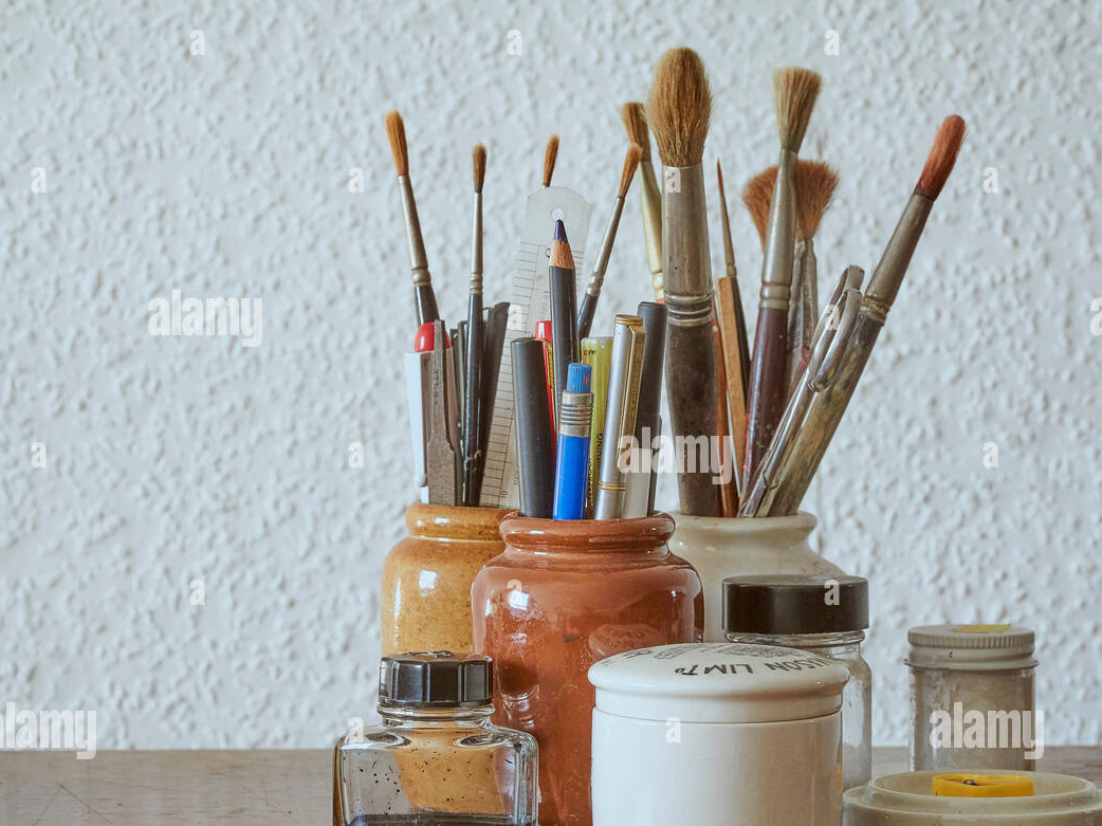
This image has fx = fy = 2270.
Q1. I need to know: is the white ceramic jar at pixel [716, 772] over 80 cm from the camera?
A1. No

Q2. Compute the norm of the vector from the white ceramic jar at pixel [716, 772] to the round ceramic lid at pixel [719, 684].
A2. 2.4 cm

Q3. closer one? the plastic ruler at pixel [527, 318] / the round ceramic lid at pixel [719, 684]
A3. The round ceramic lid

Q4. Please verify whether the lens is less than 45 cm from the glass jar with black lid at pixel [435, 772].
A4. No

